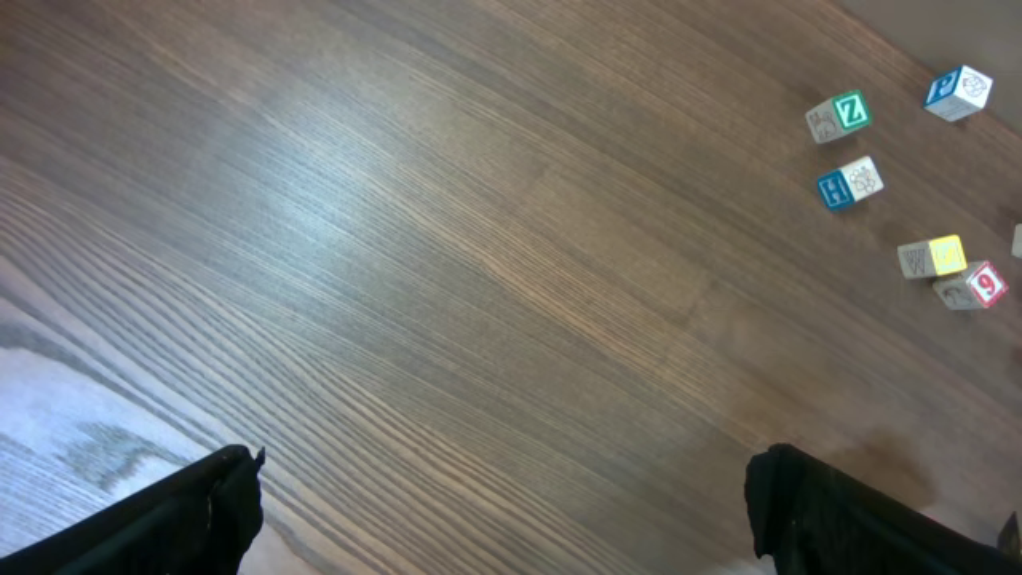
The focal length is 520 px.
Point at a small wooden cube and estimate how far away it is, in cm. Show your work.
Pixel: (970, 289)
Opposite edges: (962, 271), (981, 308)
Apparent size = √((981 − 962)² + (308 − 271)²) = 42 px
Physical size ≈ 3.4 cm
Distance from the camera = focal length × physical size ÷ apparent size = 520 × 3.4 ÷ 42 = 42.1 cm
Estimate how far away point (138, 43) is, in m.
0.385
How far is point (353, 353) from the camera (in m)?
0.382
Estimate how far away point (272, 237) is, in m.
0.383
